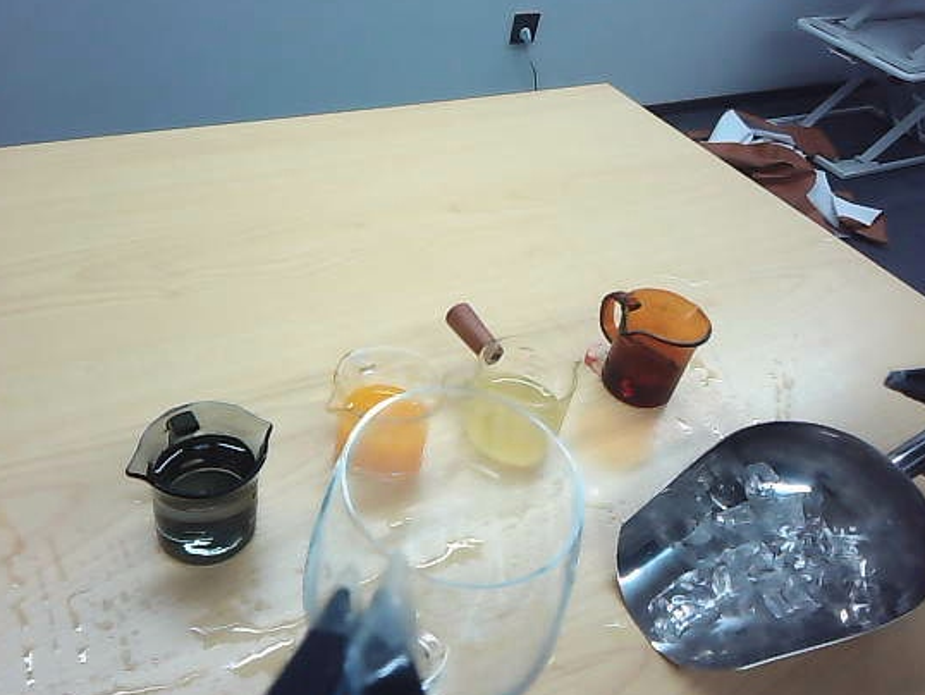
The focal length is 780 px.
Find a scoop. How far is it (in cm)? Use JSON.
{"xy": [863, 496], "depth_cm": 43.2}
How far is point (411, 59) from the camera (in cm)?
216.6
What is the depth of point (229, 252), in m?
0.59
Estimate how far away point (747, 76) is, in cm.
299.1
